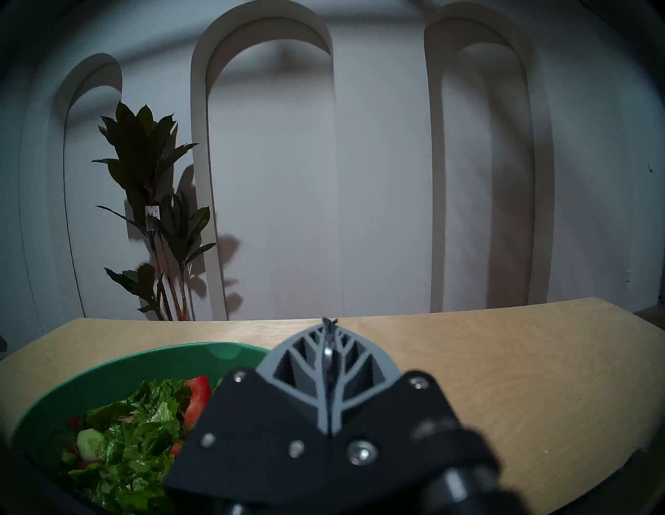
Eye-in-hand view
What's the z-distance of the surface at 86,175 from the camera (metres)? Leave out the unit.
1.506
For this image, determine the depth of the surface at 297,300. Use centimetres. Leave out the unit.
164.2
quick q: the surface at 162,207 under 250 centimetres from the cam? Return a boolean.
true
